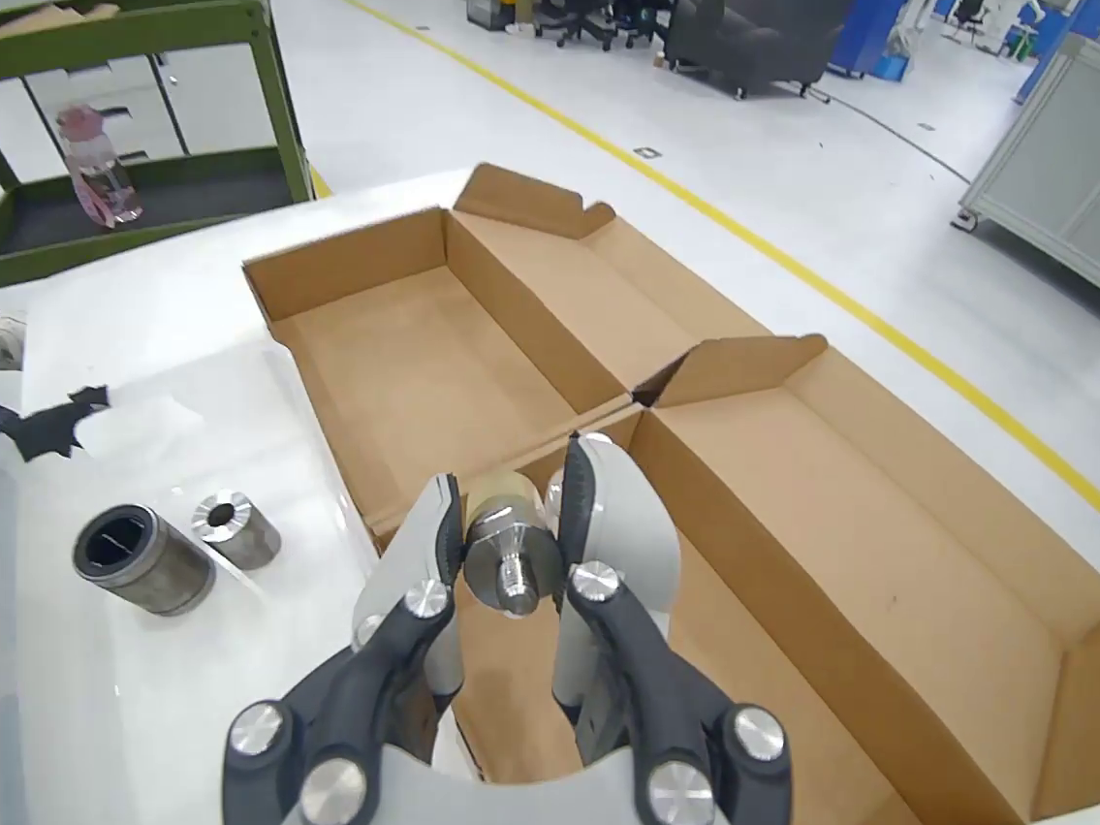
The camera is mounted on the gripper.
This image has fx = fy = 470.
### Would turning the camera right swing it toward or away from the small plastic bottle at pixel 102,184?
away from

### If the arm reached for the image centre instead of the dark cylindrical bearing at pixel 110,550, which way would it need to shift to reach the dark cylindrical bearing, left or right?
left

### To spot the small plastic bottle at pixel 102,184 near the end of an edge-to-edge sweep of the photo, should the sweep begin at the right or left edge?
right

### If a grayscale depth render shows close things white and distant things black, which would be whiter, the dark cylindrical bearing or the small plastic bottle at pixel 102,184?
the dark cylindrical bearing

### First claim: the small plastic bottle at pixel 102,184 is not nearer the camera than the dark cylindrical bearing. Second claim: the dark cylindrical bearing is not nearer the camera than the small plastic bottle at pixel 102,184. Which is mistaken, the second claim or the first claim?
the second claim

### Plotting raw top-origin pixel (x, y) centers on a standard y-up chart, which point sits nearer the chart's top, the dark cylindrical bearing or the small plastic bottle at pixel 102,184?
the dark cylindrical bearing

